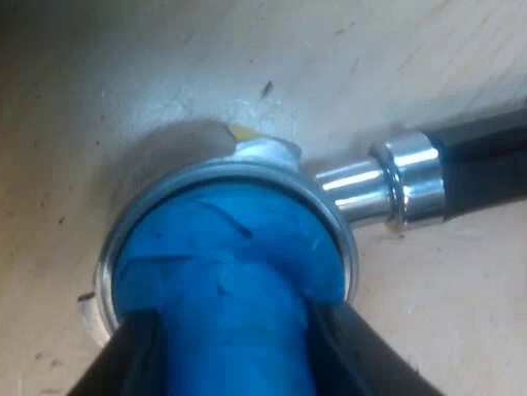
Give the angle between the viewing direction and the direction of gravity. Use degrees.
16 degrees
